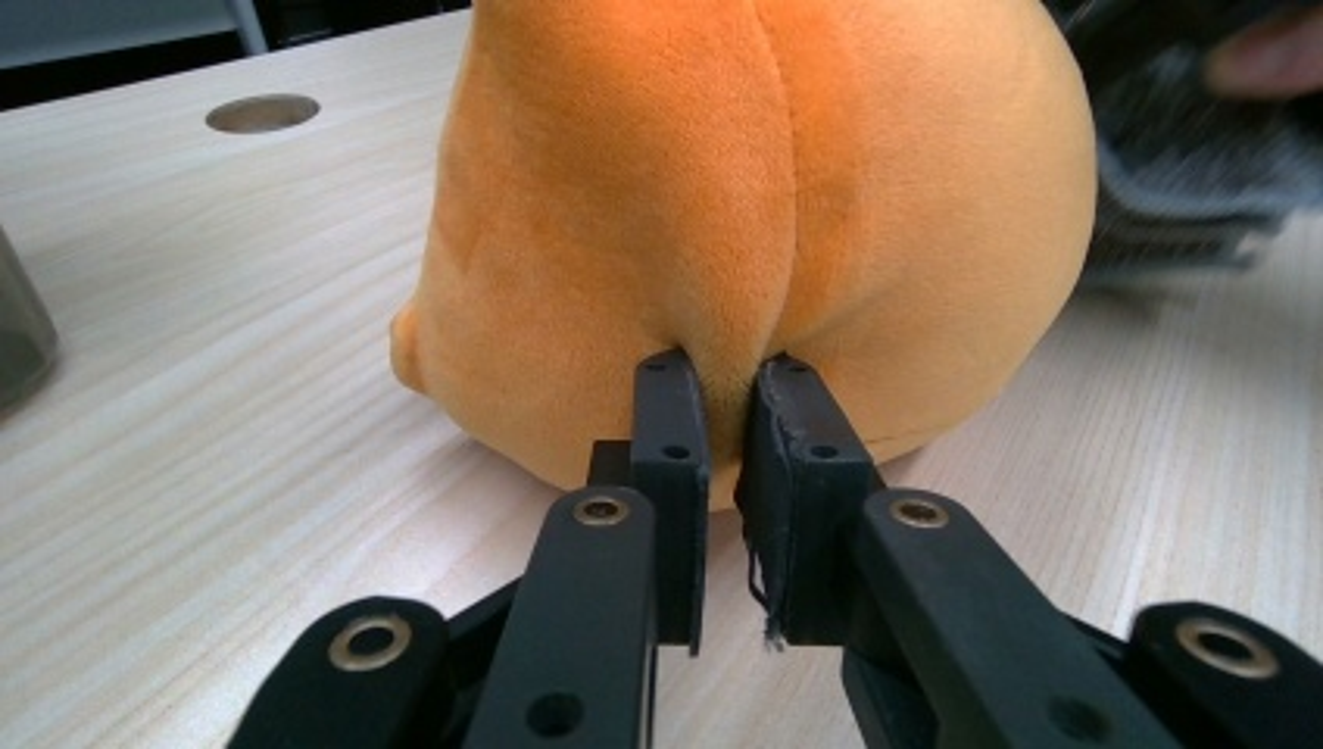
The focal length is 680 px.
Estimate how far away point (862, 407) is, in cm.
11.6
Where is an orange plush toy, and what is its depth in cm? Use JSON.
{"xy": [756, 179], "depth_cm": 10.2}
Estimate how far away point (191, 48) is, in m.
1.629
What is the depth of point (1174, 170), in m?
0.179
